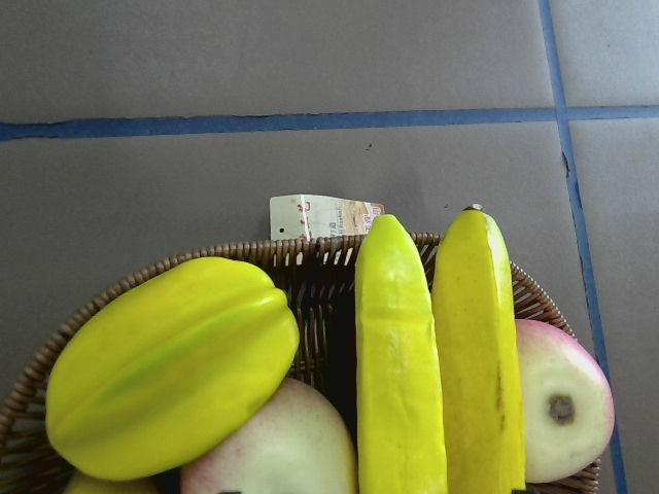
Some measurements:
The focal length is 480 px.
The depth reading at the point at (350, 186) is 11.5 inches.
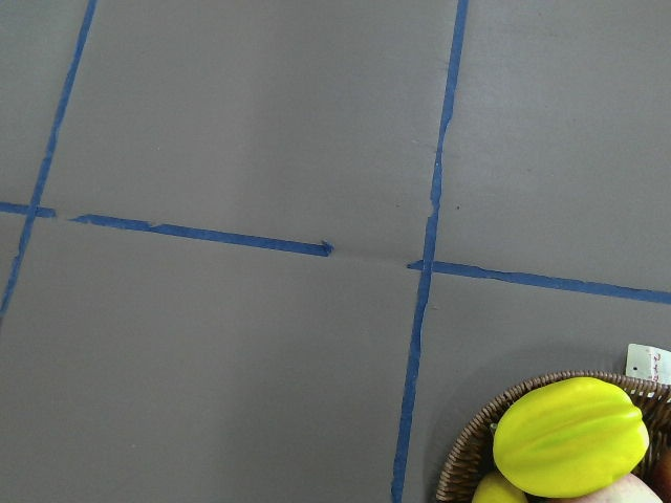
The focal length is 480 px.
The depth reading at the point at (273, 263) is 17.7 inches.
